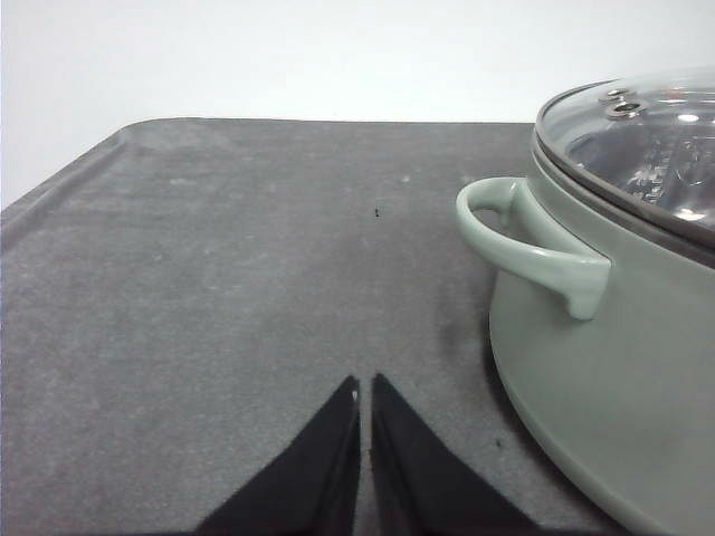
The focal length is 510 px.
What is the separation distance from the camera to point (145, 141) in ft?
2.15

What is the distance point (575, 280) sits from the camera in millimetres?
170

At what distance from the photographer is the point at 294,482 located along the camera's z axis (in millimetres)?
80

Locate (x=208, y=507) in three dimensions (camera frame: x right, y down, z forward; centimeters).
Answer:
(-7.3, 10.8, 22.9)

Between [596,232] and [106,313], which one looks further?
[106,313]

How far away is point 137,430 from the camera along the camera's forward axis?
0.27m

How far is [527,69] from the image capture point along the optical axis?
680mm

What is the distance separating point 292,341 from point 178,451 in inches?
3.71

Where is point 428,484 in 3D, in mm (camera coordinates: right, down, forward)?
(9, 34, 79)

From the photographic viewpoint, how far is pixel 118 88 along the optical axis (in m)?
0.71

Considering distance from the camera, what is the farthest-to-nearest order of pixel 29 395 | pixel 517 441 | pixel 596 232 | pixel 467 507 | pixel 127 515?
pixel 29 395 > pixel 517 441 > pixel 127 515 > pixel 596 232 > pixel 467 507

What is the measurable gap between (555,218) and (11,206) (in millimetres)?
525

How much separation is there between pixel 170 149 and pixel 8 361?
0.39 meters

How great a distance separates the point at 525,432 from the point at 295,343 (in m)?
0.15

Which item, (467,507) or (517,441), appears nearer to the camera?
(467,507)

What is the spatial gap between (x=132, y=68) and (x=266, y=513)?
2.494ft

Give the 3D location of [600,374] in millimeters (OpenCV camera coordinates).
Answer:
(82, 38, 182)

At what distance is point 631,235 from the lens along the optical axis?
0.16m

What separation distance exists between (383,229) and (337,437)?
363 mm

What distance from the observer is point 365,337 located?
32.7 centimetres

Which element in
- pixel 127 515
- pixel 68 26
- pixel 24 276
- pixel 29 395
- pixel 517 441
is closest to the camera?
pixel 127 515

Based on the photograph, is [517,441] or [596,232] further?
[517,441]

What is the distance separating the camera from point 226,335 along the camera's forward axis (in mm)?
329
